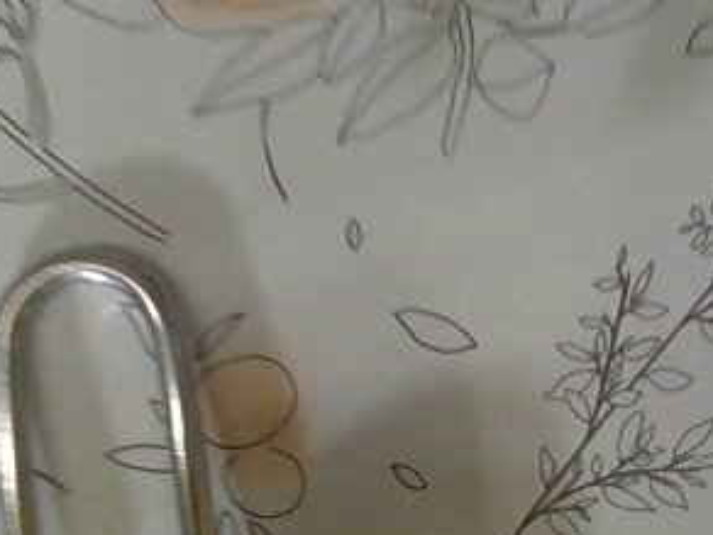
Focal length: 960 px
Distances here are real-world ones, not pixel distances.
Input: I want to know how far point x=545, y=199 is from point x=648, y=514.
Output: 39 mm
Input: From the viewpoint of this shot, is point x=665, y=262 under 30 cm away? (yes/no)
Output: yes
